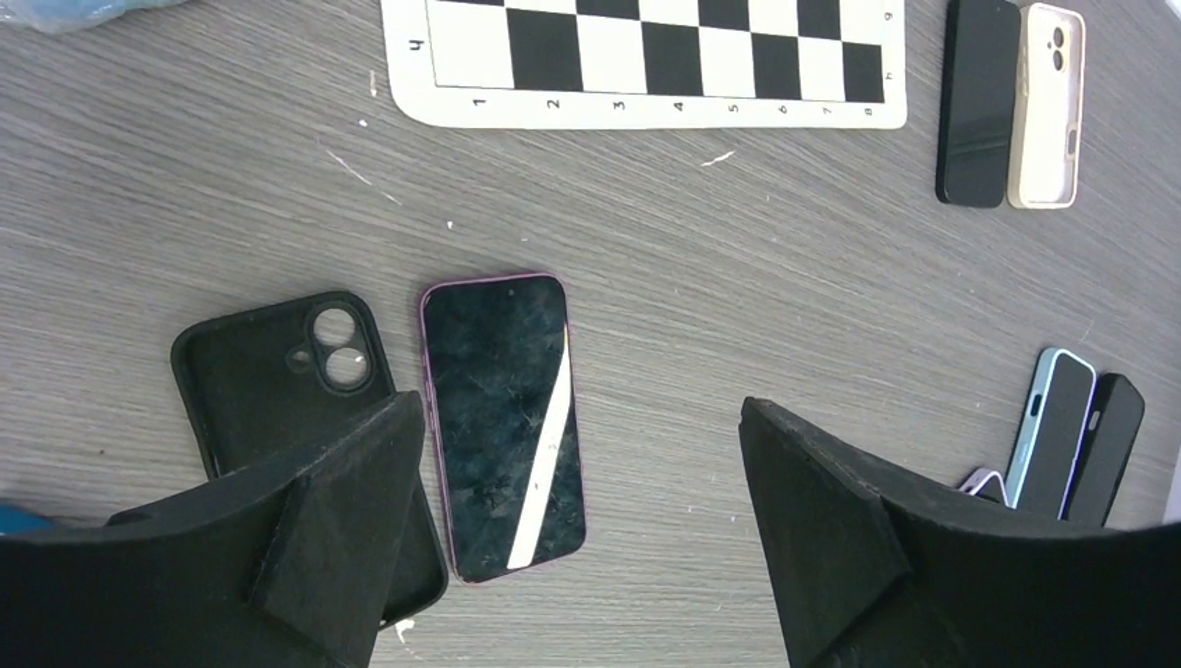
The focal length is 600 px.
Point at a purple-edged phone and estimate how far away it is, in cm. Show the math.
Position in the image: (493, 319)
Edges: (491, 281), (516, 567)
Span in the image = sqrt((516 - 491)^2 + (567 - 281)^2) = 287 px
Physical span ≈ 14.3 cm
Distance = focal length * physical span / span in the image = 600 * 14.3 / 287 = 29.9 cm
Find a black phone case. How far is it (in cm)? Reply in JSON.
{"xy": [259, 402], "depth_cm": 24.3}
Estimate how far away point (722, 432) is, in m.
0.36
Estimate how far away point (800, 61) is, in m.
0.36
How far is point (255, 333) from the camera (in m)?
0.24
